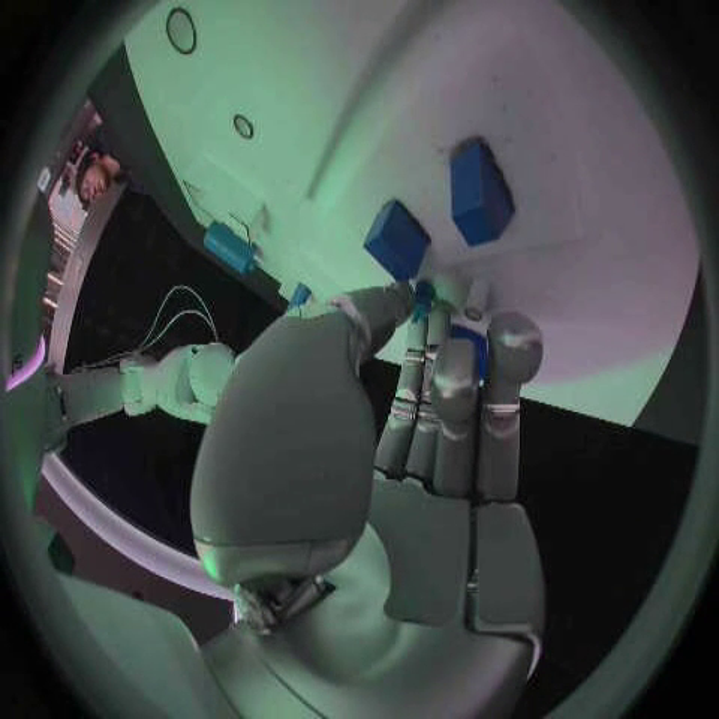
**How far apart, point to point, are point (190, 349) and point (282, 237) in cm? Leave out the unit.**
25.6

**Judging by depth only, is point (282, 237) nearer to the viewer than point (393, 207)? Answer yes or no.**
No

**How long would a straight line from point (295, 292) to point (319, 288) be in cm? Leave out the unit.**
2.5

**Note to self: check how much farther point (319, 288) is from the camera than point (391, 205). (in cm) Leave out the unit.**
13.2

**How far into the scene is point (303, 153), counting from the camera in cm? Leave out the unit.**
6.6

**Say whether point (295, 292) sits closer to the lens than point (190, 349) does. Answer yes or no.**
Yes

